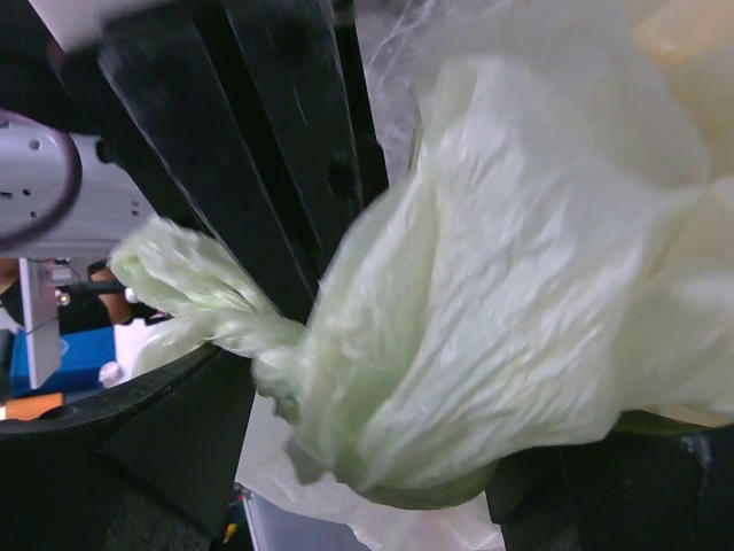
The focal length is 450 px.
How much is the distance from the spot at pixel (418, 496) to the spot at pixel (232, 255)? Give it in cm. Answer in JSON.

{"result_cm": 7.0}

Tell me the distance between the camera and the spot at pixel (246, 249). Give it in cm. Answer in JSON.

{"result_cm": 11.3}

How much is the distance from the spot at pixel (180, 281) to the spot at pixel (246, 249)? Give it in cm. Answer in JSON.

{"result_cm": 2.9}

How far does the camera sit from the spot at pixel (210, 186)? Give it in cm. Answer in JSON.

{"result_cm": 10.8}

Looking at this photo, is the spot at pixel (375, 308) farther from the camera than the spot at pixel (180, 281)? Answer in JSON.

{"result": false}

Check: the spot at pixel (232, 255) nearer than 30 cm to camera? Answer in JSON.

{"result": true}

In this picture, how far from the camera is the spot at pixel (288, 344)? Give it in cm. Answer in JSON.

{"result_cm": 10.8}

Depth reading at the spot at pixel (418, 496)? Give it in cm. Answer in JSON.

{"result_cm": 9.0}

